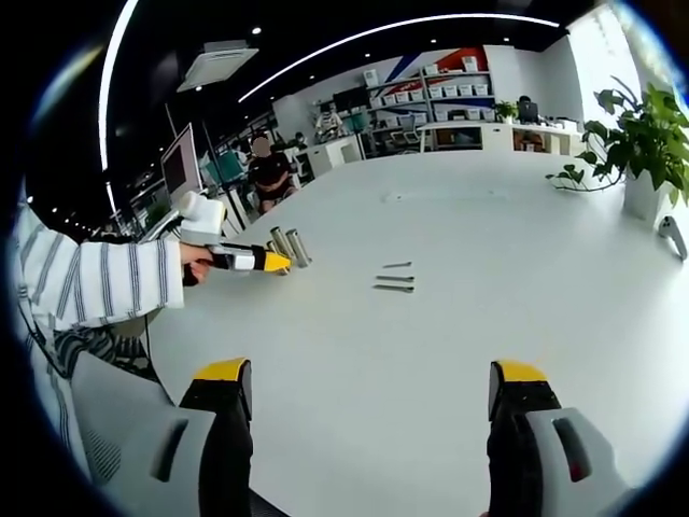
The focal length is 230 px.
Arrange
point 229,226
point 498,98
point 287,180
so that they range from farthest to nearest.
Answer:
point 498,98 > point 287,180 > point 229,226

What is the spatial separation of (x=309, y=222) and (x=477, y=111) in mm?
4981

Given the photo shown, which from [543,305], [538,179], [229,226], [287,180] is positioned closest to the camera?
[543,305]

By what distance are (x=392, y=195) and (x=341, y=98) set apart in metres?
3.82

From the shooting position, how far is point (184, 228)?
0.795 ft

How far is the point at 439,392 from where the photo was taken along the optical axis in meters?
0.16

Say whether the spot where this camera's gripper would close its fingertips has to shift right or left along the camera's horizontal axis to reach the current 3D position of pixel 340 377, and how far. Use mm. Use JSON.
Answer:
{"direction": "left", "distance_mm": 22}

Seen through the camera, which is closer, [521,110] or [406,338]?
[406,338]

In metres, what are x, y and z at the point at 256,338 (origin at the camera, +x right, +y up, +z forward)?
(-0.135, -0.099, 0.268)

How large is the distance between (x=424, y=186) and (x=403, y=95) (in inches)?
199.72

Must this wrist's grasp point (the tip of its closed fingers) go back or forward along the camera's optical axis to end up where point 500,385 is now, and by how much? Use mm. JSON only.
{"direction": "back", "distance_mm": 53}

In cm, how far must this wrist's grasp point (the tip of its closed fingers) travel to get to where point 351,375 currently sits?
8.7

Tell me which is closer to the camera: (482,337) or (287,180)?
(482,337)

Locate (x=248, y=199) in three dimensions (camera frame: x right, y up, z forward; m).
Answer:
(-1.300, 0.745, 2.368)

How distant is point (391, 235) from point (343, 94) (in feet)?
13.16

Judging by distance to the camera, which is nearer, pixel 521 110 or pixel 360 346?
pixel 360 346

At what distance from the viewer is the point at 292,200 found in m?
0.78

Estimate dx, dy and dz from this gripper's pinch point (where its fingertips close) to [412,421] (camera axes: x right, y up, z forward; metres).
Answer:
(0.039, -0.065, 0.022)

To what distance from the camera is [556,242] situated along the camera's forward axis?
0.842 feet

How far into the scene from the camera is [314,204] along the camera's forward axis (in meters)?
0.66

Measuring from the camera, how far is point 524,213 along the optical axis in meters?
0.34

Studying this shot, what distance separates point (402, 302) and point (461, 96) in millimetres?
5215

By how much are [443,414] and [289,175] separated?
246.6cm

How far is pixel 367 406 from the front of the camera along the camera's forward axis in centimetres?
16.9

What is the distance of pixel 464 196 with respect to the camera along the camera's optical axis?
454 mm

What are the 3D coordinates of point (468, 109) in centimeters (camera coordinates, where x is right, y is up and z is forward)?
(228.7, 323.4, 357.7)

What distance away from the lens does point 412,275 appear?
0.29 m
